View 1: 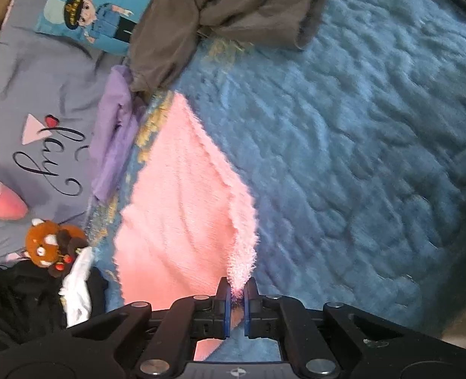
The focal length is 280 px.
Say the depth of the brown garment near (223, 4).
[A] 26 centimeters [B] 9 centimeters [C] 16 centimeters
[A] 26 centimeters

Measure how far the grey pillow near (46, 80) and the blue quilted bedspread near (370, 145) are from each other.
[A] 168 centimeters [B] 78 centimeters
[B] 78 centimeters

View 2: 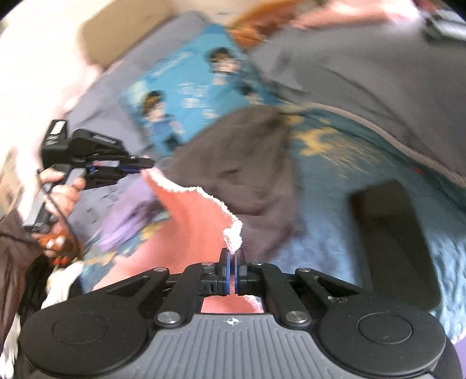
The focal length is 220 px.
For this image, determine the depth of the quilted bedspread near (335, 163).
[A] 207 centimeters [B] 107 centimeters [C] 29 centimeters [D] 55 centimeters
[C] 29 centimeters

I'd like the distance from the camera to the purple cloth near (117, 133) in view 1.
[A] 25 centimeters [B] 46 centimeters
[B] 46 centimeters

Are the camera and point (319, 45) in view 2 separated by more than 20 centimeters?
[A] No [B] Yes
[B] Yes

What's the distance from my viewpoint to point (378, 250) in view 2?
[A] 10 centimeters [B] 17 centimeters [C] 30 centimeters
[B] 17 centimeters

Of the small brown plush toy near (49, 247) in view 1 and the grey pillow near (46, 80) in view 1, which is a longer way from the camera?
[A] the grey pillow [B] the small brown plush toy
[B] the small brown plush toy

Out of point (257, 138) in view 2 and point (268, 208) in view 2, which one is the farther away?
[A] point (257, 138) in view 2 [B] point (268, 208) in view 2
[A] point (257, 138) in view 2

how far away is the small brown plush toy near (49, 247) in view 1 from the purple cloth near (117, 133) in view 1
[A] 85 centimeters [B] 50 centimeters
[B] 50 centimeters

